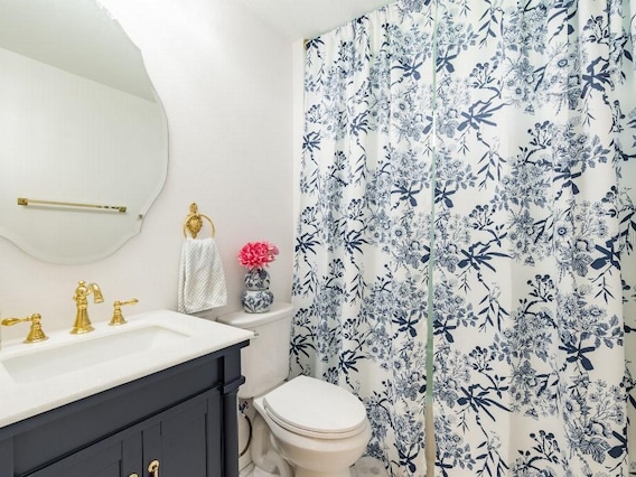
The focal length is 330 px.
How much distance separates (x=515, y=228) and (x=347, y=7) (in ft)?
4.45

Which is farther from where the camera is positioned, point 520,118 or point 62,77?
point 520,118

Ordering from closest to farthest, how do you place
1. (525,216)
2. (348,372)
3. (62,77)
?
(62,77) < (525,216) < (348,372)

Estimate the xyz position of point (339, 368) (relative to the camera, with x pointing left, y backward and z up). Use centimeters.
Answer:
(-12, -175, -69)

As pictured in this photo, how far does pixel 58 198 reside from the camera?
1.08 meters

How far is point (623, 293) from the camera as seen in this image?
1.21 m

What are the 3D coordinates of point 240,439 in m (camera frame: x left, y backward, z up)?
(0.39, -1.64, -1.00)

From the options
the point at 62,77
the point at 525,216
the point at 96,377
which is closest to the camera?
the point at 96,377

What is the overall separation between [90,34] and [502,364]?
198 centimetres

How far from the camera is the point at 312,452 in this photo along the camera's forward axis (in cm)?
122

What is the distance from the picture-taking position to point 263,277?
1623 millimetres

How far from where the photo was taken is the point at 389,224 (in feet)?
5.33

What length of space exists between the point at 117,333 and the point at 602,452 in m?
1.73

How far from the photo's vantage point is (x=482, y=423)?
1.38 m

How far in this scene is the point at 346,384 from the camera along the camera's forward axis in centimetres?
173

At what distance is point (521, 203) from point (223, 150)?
135 cm

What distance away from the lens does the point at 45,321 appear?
105cm

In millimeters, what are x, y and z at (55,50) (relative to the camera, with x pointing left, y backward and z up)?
(858, -1078, 613)

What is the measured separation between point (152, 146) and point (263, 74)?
815 millimetres

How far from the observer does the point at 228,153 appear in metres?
1.62

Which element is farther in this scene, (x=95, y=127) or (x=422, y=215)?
(x=422, y=215)

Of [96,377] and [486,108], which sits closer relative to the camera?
[96,377]

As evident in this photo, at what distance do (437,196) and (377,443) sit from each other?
4.19 ft
